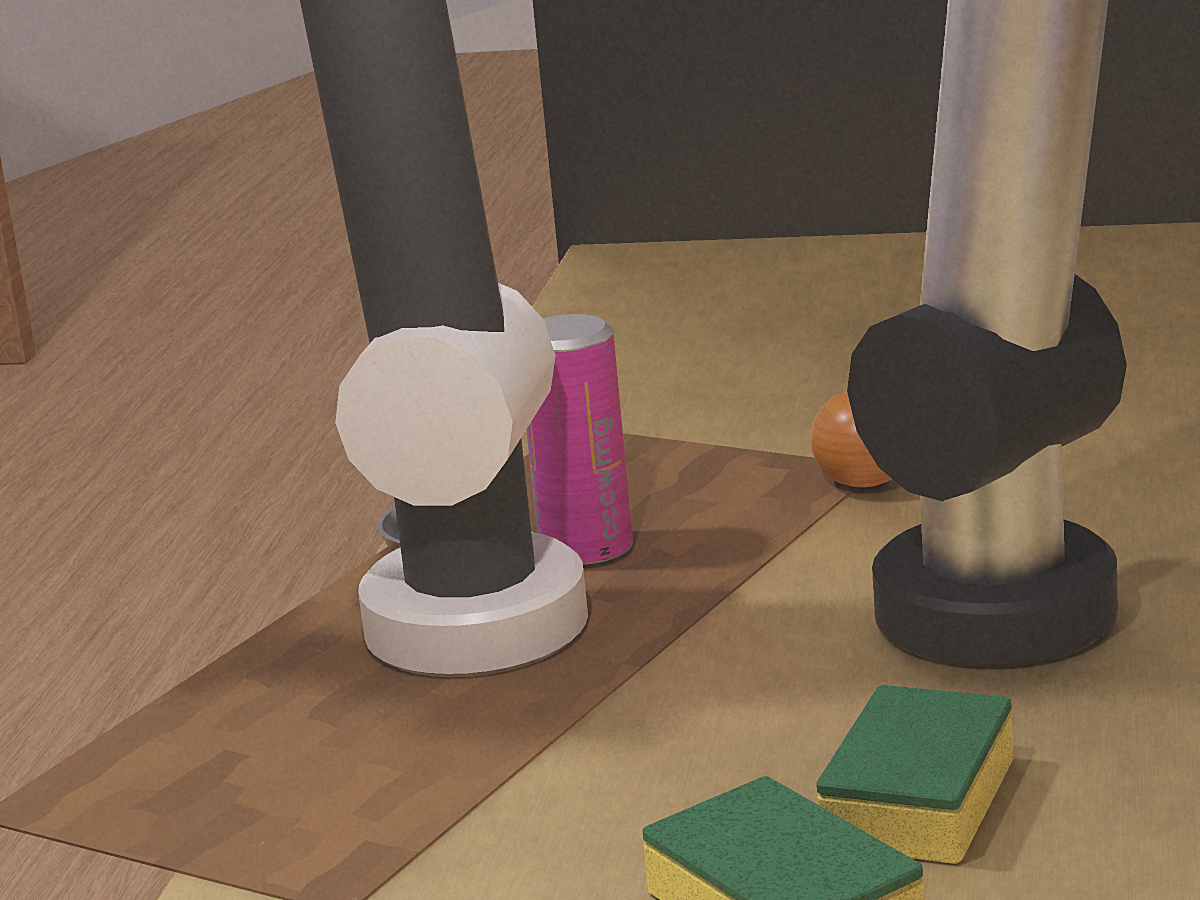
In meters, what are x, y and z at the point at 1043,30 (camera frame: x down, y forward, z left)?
(-0.188, 1.134, -0.199)

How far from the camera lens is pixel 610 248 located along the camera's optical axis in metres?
1.990

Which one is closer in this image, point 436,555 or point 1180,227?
point 436,555

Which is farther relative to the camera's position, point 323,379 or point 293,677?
point 323,379

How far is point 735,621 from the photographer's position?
1.327 meters

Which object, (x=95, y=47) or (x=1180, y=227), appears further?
(x=95, y=47)

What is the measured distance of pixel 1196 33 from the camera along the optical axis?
1.862 m

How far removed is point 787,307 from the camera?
1811 mm

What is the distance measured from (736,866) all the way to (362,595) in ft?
1.150

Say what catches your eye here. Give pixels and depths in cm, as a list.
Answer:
- sponge [921,769]: 109.3 cm

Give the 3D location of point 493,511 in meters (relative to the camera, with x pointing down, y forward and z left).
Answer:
(0.031, 1.286, 0.054)

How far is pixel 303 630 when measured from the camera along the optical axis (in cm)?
136.2

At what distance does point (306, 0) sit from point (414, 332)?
0.550 ft

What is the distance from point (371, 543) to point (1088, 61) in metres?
2.077

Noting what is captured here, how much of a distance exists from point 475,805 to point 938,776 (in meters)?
0.219

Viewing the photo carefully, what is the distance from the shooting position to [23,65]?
16.653 ft

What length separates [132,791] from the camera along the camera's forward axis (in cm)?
120.6

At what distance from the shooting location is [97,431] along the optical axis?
3.628m
